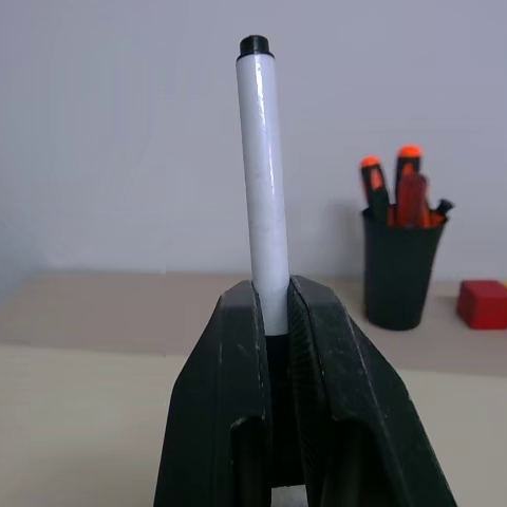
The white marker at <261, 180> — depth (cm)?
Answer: 9.4 cm.
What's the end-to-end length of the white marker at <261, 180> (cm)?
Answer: 6.4 cm.
